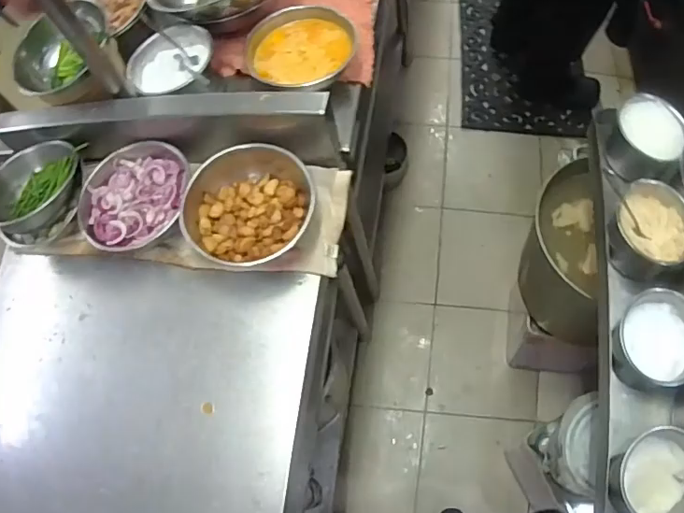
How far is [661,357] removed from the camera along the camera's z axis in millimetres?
643

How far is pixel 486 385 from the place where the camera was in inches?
60.52

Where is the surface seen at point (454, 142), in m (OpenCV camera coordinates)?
(0.369, -0.387, 1.872)

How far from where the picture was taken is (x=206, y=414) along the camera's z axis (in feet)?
2.283

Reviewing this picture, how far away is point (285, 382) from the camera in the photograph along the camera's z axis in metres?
0.696

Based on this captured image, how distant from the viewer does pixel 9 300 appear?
827mm

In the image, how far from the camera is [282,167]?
801 mm

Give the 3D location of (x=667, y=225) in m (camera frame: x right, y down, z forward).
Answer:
(0.446, -0.056, 0.703)

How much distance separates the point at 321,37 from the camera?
2.862 ft

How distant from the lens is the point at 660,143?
0.715 m

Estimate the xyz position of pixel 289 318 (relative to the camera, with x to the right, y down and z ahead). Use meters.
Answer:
(-0.068, 0.079, 0.734)

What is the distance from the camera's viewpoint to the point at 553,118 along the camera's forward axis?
1.789 m
